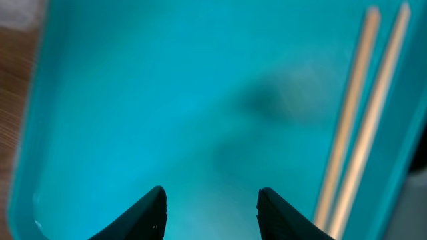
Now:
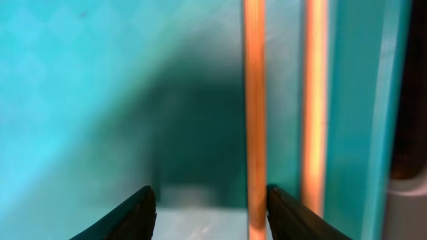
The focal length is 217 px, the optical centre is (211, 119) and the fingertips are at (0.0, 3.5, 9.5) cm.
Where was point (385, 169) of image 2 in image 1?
[403, 173]
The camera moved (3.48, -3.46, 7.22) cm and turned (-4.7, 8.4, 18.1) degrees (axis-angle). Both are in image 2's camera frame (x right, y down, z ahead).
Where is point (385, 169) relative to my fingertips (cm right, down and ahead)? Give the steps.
Match in image 1: (403, 173)
Lens distortion: small
Corrected for the turn = (403, 173) rotated by (4.7, -8.4, -18.1) degrees = (356, 100)
Shift in y = 100 - 169 = -69 px
Pixels from centre = 100 - 119 = -19 px
Depth = (focal length * move down - pixels from centre * move ahead) / shift = (217 * (-3.46) - (-19) * 7.22) / (-69) = (-750.82 - (-137.18)) / (-69) = -613.64 / (-69) = 8.9 cm
Right of the camera = (x - centre x) * depth / focal length = (385 - 211) * 8.9 / 217 = 7.1 cm
Down from the camera = (y - centre y) * depth / focal length = (169 - 119) * 8.9 / 217 = 2.1 cm
From the fingertips = (right, down, depth) - fingertips = (7.1, 2.1, 8.9) - (0.0, 3.5, 9.5) = (7.1, -1.4, -0.6) cm
Between the fingers? no
